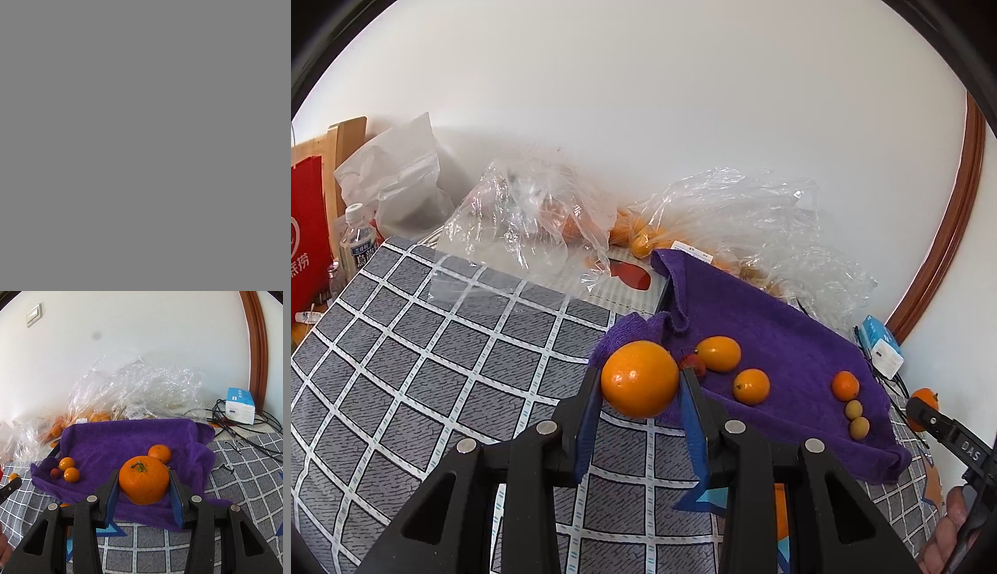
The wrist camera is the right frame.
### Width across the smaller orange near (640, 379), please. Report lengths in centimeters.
3.2 centimeters

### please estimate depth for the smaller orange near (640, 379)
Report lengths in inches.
4.0 inches

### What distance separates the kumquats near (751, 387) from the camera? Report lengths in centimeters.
19.9 centimeters

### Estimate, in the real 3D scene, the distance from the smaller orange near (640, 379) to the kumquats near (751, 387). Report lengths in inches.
5.4 inches

